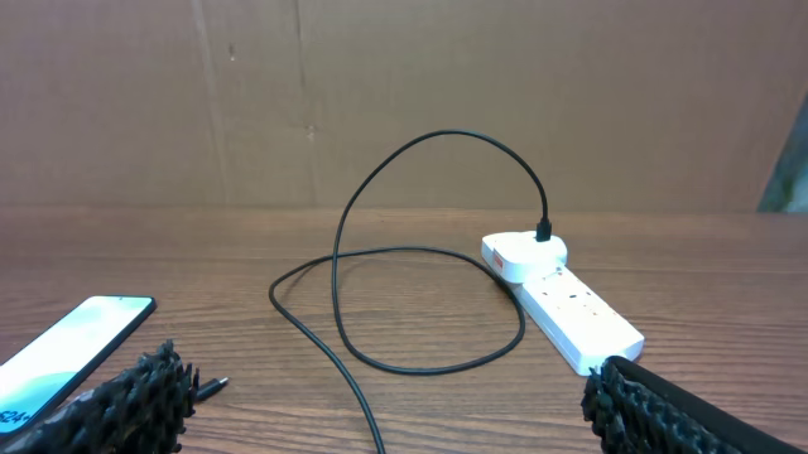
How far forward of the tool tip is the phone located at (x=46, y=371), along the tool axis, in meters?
0.178 meters
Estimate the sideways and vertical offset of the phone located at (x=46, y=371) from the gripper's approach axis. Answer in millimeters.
291 millimeters to the left, then 175 millimeters down
